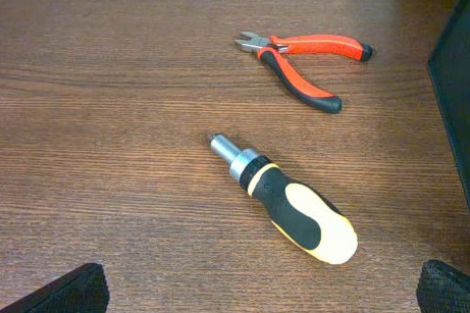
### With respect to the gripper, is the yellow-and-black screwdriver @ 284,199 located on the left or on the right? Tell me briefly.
Relative to my fingers, the yellow-and-black screwdriver @ 284,199 is on my right.

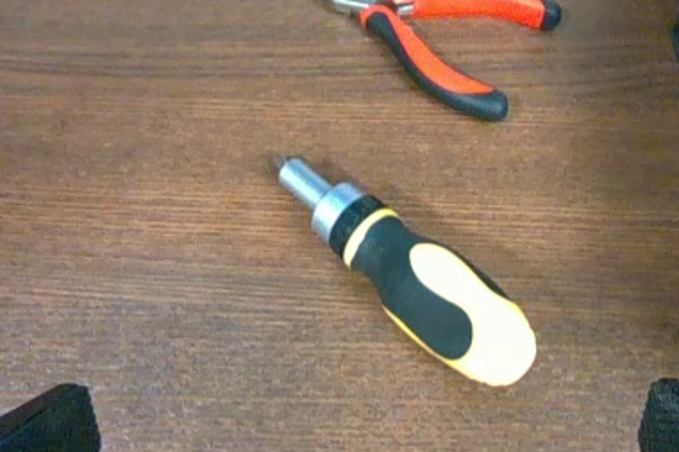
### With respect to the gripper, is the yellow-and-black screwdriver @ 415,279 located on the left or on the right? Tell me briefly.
Relative to my fingers, the yellow-and-black screwdriver @ 415,279 is on my right.

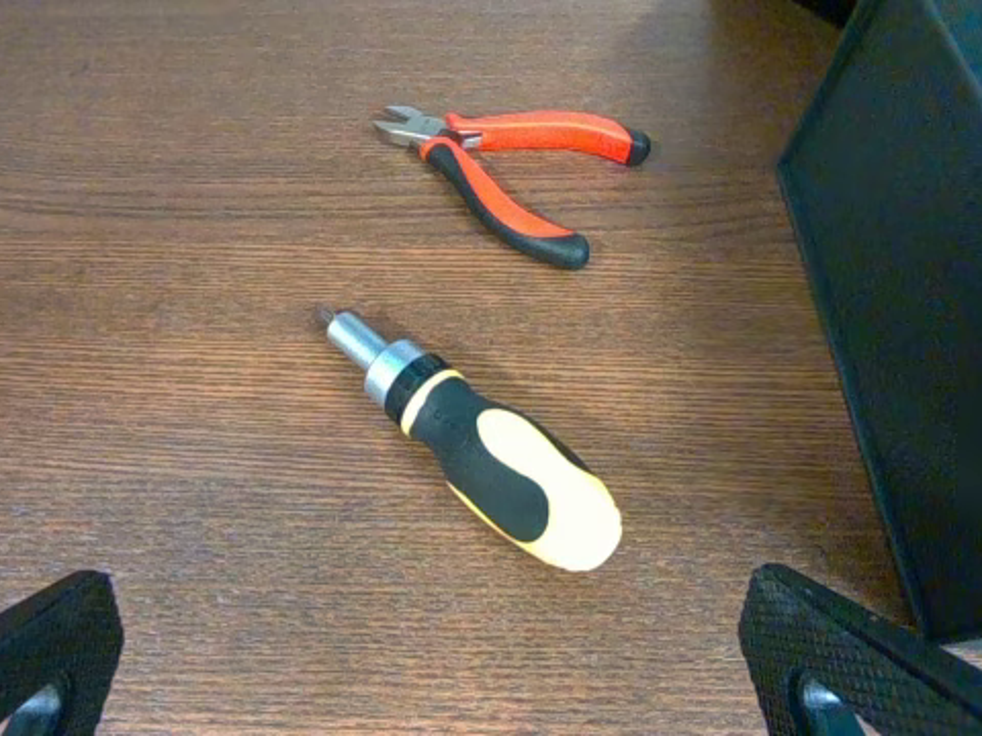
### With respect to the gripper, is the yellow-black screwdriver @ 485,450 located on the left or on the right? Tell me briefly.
Relative to my fingers, the yellow-black screwdriver @ 485,450 is on my right.

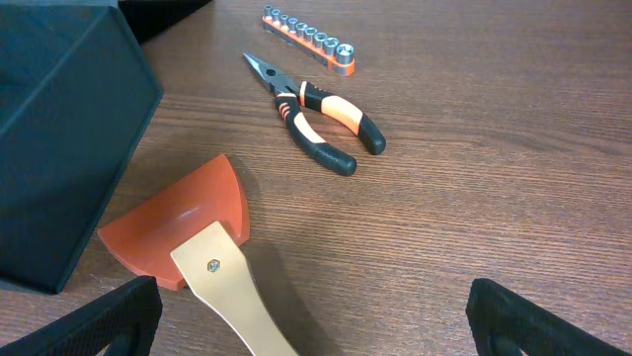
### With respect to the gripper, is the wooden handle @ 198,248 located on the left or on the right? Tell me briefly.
Relative to my fingers, the wooden handle @ 198,248 is on my left.

